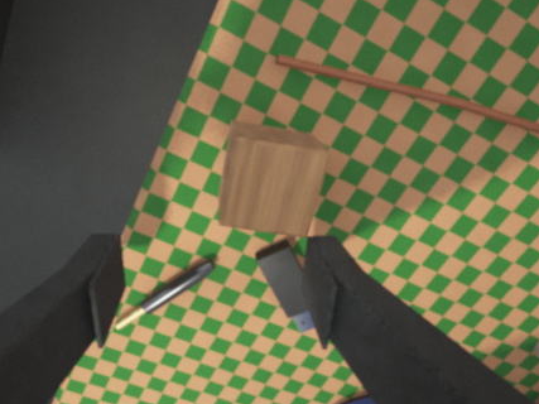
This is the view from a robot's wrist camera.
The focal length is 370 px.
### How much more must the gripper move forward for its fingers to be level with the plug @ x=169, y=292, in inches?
0.5 inches

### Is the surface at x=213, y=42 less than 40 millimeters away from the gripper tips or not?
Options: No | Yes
No

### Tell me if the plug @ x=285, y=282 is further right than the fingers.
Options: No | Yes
Yes

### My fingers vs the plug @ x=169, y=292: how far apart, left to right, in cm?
left: 2.0 centimeters

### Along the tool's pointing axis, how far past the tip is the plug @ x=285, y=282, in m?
0.013 meters

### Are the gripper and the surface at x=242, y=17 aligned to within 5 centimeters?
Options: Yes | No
No

